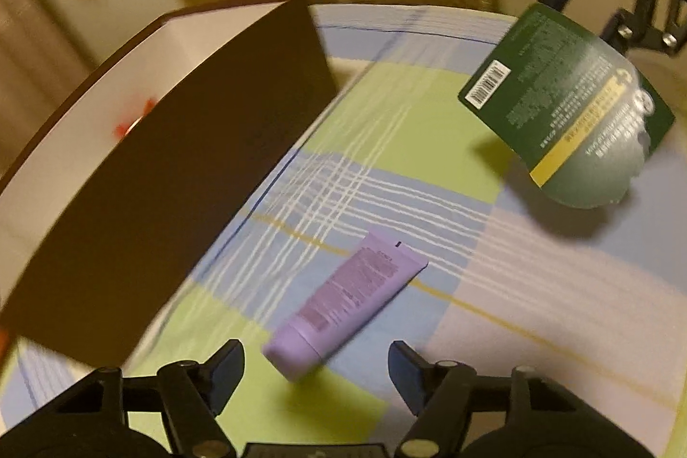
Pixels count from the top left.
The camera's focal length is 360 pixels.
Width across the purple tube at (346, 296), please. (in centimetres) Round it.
Just about 3 cm.
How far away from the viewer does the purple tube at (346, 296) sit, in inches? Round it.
8 in.
